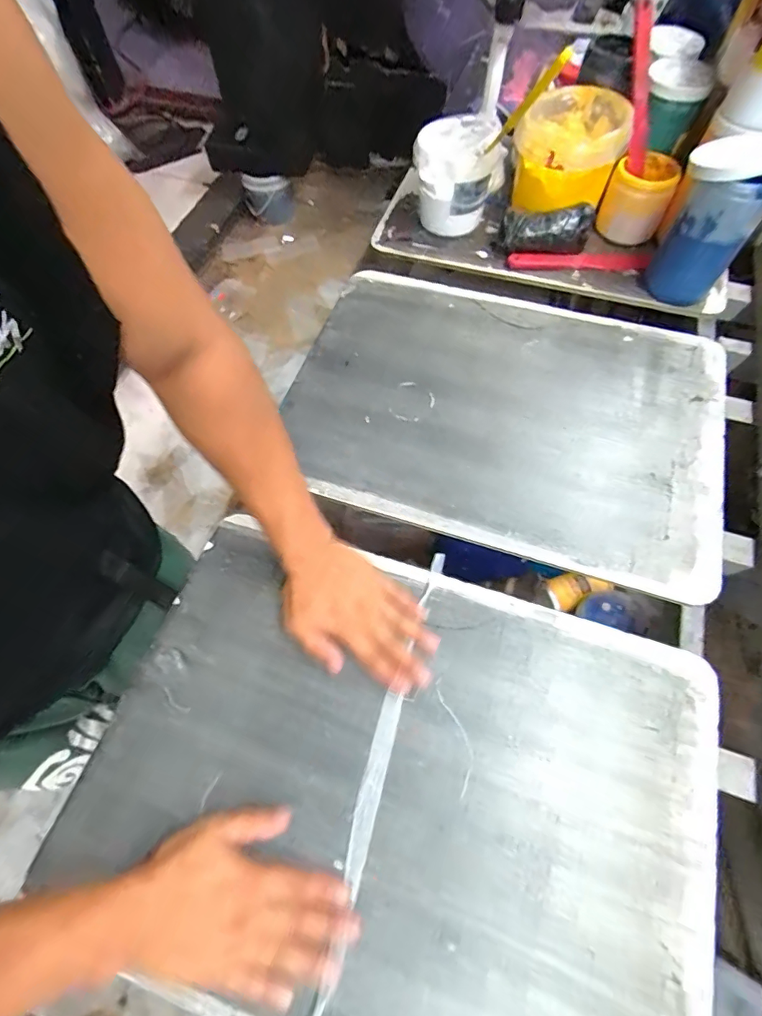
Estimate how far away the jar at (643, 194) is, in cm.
74.7
